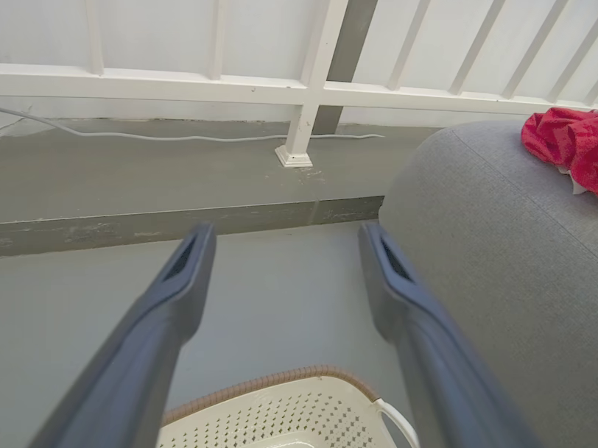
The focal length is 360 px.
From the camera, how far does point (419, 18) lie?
0.723 meters

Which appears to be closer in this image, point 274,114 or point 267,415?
point 267,415

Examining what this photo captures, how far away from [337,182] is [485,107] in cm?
46.5

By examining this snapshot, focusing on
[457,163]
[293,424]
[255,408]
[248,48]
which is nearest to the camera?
[255,408]

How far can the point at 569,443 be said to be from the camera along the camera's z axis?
40.6cm

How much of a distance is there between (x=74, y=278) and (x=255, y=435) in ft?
1.260

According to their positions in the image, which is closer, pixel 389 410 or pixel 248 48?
pixel 389 410

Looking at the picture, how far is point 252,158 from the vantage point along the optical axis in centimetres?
81.8

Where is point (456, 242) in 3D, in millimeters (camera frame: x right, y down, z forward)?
(223, 25, 526)

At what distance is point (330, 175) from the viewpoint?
0.842m

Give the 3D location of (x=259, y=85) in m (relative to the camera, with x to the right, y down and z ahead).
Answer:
(-0.076, -0.267, 0.674)

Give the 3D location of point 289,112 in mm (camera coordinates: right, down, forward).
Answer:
(-28, -308, 970)

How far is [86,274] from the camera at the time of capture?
1.910 ft

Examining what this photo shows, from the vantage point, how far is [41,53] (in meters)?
0.705

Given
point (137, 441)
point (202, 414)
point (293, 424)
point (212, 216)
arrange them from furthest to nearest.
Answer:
point (212, 216) > point (293, 424) > point (202, 414) > point (137, 441)

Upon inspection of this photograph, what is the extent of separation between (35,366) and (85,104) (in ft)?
1.883

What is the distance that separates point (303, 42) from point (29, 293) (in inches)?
32.25

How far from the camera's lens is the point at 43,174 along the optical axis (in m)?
0.619

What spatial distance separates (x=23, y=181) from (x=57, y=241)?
13.4 centimetres

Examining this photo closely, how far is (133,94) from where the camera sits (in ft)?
1.935

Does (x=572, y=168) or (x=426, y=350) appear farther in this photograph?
(x=572, y=168)

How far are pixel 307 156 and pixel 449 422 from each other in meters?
0.802

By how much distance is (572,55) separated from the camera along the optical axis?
1.085m
